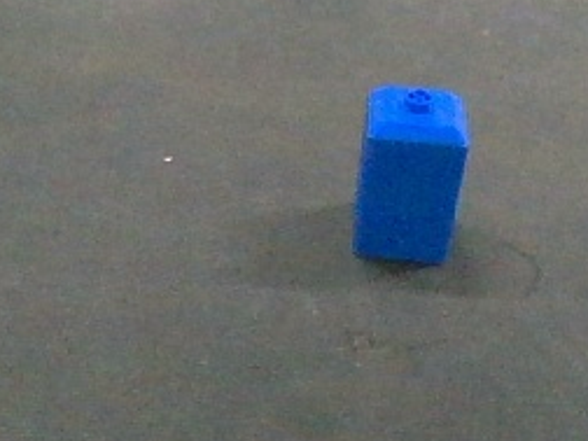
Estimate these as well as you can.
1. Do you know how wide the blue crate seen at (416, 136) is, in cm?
4.7cm
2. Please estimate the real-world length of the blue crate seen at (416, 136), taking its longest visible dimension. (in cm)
8.1cm
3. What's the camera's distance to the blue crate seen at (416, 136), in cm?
41.3cm
